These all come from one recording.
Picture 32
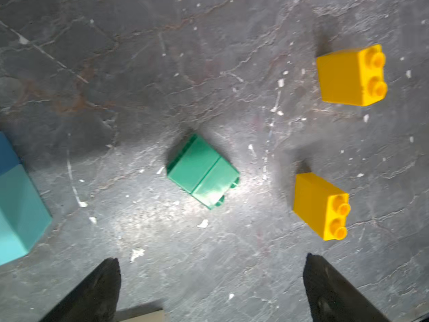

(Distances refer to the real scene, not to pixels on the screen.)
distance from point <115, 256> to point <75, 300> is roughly 10.0 cm
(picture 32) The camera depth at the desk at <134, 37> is 12.9 cm.
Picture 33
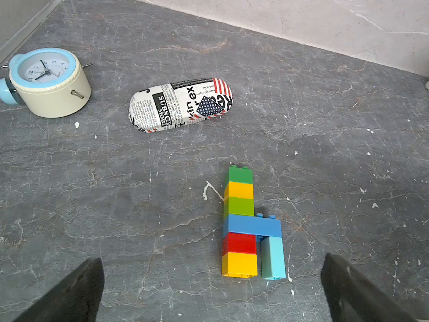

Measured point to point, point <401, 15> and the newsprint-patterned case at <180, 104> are 52.3 cm apart.
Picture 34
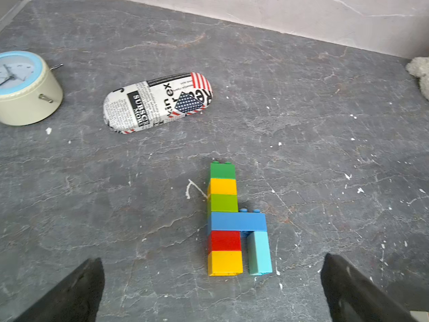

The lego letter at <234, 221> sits 26.1 cm from the camera.
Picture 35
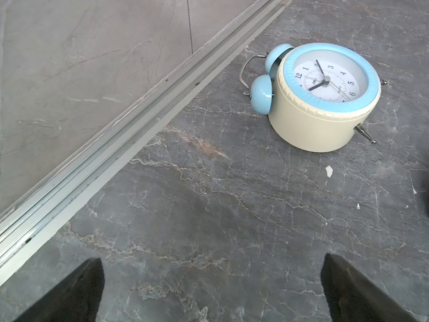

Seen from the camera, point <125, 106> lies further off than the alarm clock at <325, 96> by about 10.1 cm.
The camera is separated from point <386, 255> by 17.9 cm.
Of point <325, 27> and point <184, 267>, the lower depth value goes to point <184, 267>.
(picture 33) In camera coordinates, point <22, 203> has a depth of 26.3 cm.
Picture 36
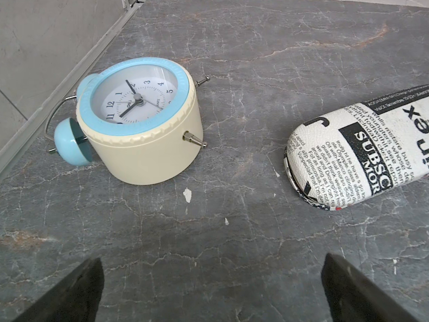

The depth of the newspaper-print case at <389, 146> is 14.8 cm.
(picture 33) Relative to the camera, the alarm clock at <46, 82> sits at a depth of 27.8 cm.
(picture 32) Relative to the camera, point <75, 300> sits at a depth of 7.2 cm.
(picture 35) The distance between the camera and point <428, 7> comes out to 30.4 cm.
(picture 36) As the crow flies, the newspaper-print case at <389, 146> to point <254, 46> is 18.2 cm.
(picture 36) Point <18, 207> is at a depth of 16.9 cm.
